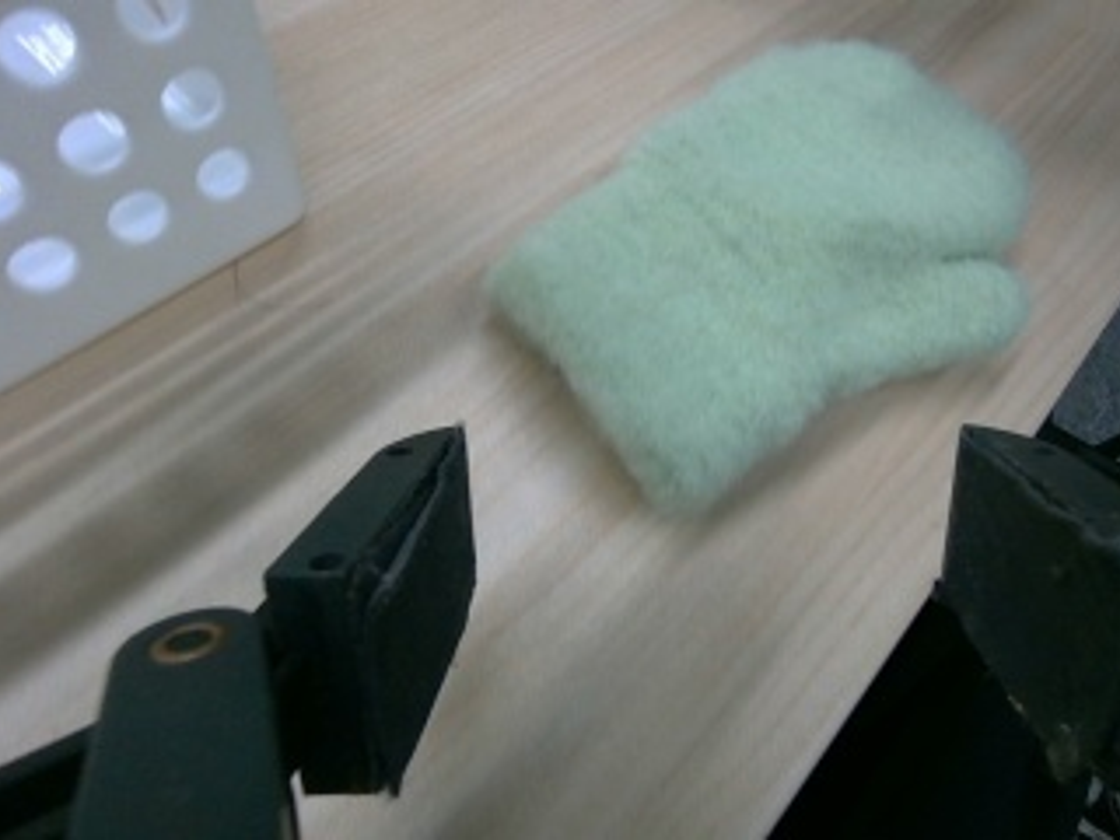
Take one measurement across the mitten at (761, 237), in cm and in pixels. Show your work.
Actual size ≈ 7.0 cm
Endpoints: (675, 108), (864, 391)
Size in the image = sqrt((864 - 675)^2 + (391 - 108)^2) = 340 px
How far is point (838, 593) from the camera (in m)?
0.13
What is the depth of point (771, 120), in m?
0.15
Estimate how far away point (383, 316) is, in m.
0.14
